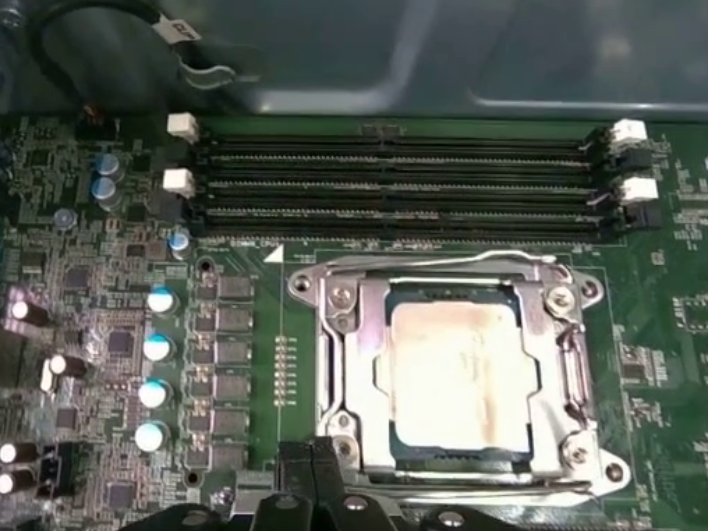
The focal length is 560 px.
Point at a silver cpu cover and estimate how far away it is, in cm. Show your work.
Location: (455, 396)
Endpoints: (318, 386), (588, 376)
Size in the image = sqrt((588 - 318)^2 + (386 - 376)^2) = 270 px
True size: about 8.2 cm
Distance from the camera = focal length * true size / size in the image = 560 * 8.2 / 270 = 17.0 cm
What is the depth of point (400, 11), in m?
0.15
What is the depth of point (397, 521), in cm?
11.0
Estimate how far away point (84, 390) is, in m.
0.17
